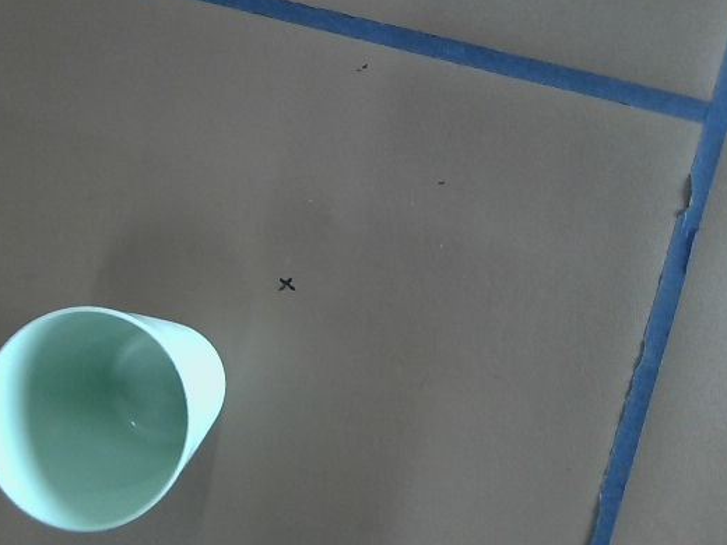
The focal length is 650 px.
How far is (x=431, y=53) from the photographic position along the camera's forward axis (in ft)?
0.976

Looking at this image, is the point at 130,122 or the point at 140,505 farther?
the point at 130,122

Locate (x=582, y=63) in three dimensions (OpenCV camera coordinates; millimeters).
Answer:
(98, -94, 294)

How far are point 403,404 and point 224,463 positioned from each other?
87 mm

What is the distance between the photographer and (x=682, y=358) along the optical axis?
28.9cm

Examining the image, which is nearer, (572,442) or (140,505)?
(140,505)

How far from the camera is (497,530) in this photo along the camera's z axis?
29.1 cm

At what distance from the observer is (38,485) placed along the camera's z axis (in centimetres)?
22.7

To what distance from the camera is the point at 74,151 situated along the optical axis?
305 millimetres

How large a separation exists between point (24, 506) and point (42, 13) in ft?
0.748

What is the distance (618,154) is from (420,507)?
7.17 inches

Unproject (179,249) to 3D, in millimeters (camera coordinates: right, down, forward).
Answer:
(-86, -11, 301)

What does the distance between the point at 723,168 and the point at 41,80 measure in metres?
0.318

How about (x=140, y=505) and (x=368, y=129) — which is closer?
(x=140, y=505)

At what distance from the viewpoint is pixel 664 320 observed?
29.0 centimetres

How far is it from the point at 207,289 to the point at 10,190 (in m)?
0.108

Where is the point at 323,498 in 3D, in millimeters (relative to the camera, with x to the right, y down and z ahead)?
(-18, 103, 295)

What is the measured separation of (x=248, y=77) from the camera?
0.989 feet

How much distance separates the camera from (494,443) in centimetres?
29.2

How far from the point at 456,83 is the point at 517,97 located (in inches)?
1.12

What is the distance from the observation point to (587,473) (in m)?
0.290
